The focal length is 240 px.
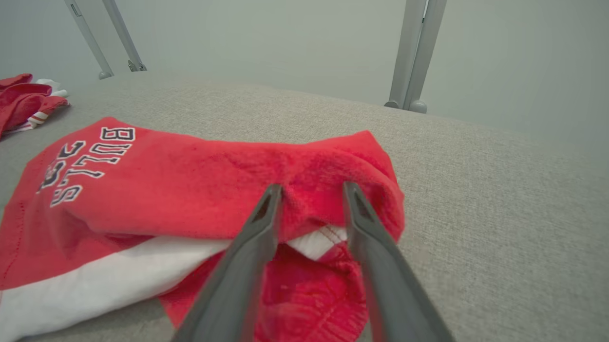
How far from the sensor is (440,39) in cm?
47.1

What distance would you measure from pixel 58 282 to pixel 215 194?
10.0 centimetres

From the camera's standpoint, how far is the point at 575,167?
20.3 centimetres

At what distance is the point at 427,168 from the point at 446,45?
0.407 meters

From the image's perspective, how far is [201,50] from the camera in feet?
2.488

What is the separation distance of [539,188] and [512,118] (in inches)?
16.20

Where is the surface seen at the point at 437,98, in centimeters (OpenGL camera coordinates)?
(29.9, 16.5, -53.9)

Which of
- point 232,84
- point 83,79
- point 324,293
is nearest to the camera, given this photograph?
point 324,293

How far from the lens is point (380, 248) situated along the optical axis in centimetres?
7.3

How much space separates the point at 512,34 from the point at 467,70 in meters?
0.088

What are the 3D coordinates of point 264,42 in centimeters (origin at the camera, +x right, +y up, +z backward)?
(-10.7, 34.7, -64.1)

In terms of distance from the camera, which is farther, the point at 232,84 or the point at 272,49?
the point at 272,49

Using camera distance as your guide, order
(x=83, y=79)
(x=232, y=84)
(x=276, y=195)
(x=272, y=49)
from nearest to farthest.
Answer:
(x=276, y=195) → (x=232, y=84) → (x=272, y=49) → (x=83, y=79)

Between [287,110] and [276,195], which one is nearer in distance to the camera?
[276,195]

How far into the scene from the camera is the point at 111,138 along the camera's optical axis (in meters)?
0.146

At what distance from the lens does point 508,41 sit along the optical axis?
421 mm

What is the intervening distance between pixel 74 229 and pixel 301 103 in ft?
0.827

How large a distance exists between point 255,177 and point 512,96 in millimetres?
581

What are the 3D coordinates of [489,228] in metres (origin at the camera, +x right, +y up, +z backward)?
(0.122, -0.038, -0.157)

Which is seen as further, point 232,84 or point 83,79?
point 83,79

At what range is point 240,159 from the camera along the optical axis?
11.6cm

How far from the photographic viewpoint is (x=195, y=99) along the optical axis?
33.1cm

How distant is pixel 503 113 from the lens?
49.4 cm
